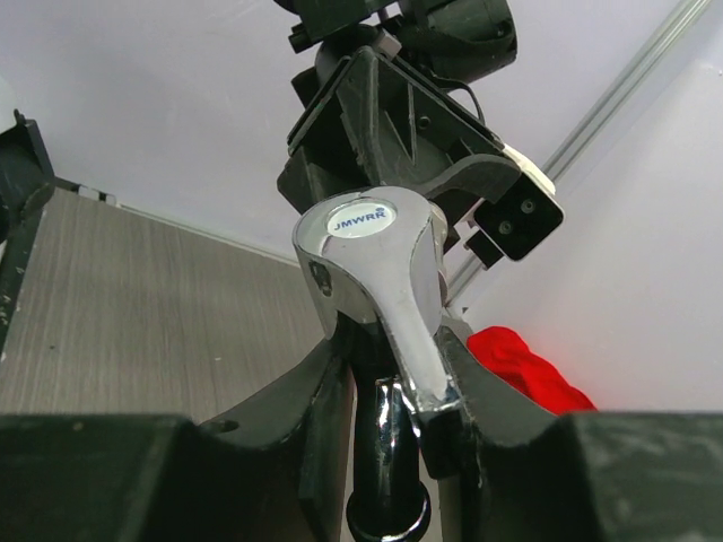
Which one is closer to the lens, the surface at x=70, y=184 or the surface at x=182, y=331, in this image? -> The surface at x=182, y=331.
Tell me the distance from the viewpoint to the surface at x=690, y=62. A rough figure will do. -> Around 75cm.
What depth does the camera see the surface at x=616, y=197 at? A rough figure will do. -> Around 79cm.
Guess how far the surface at x=707, y=213 is from the lens. A rough figure will do. -> Around 67cm.
